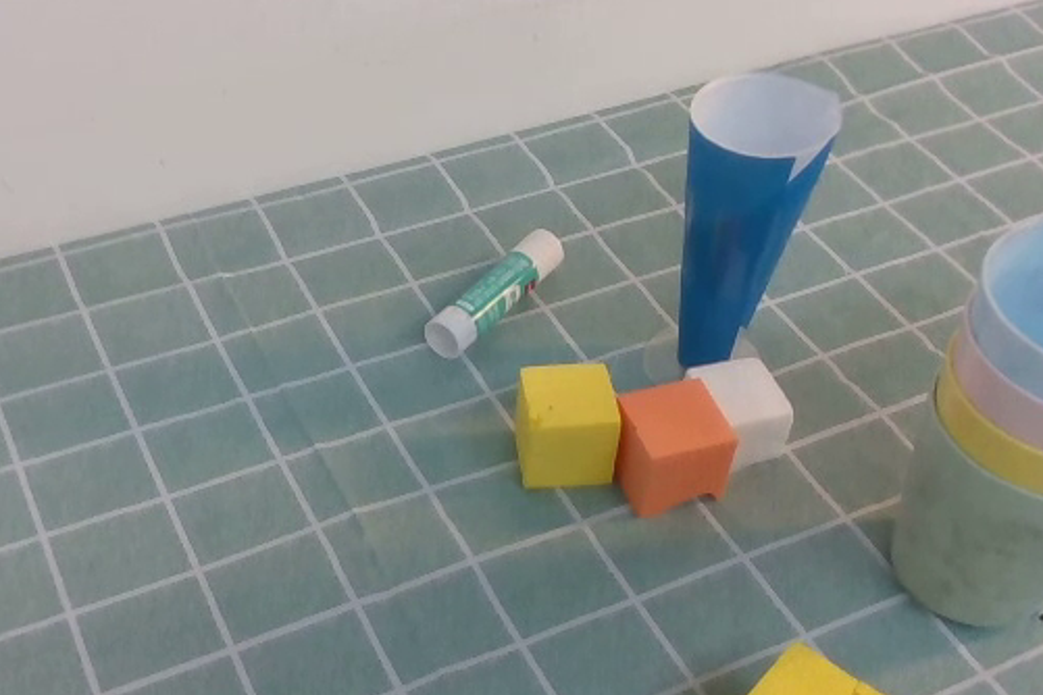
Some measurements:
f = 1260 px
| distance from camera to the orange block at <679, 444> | 481 mm |
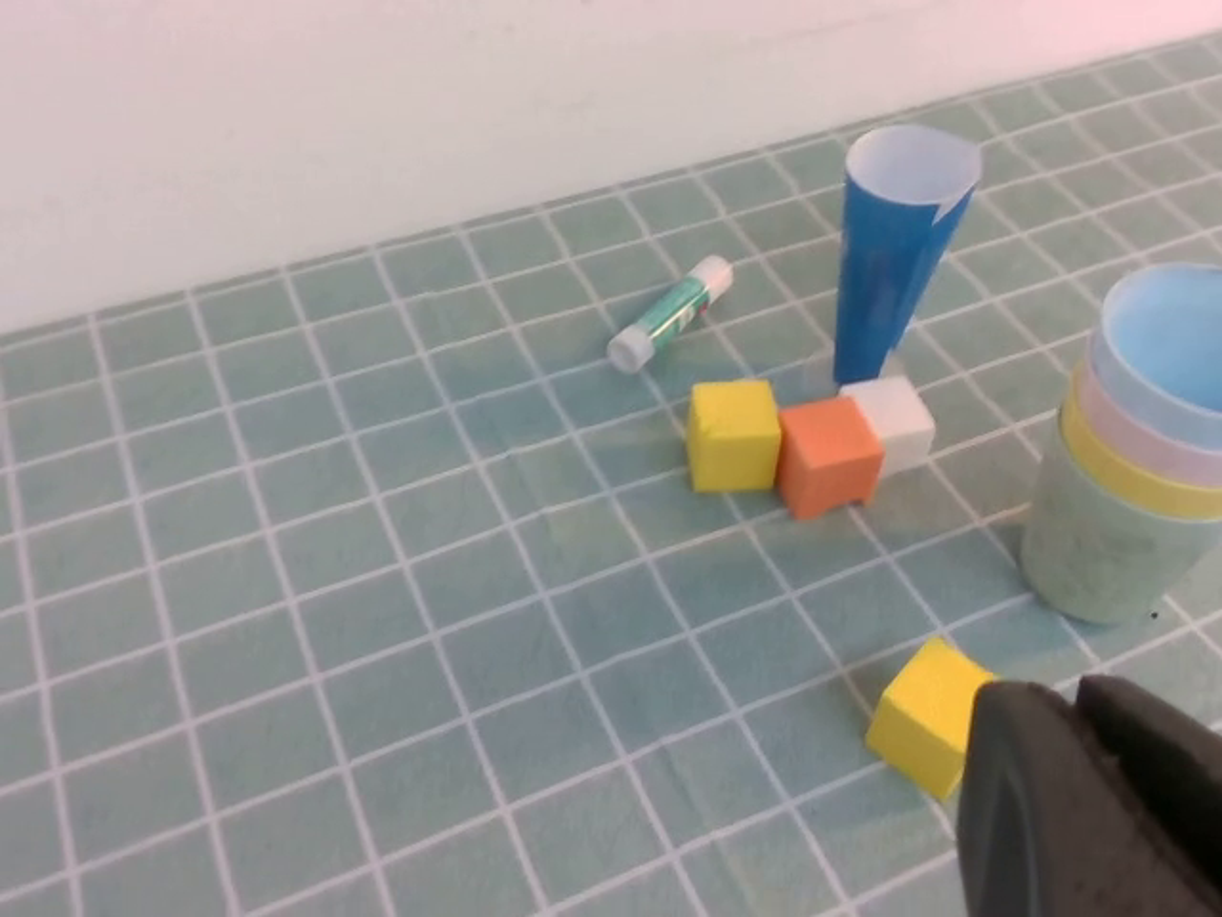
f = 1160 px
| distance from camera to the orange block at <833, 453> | 497 mm |
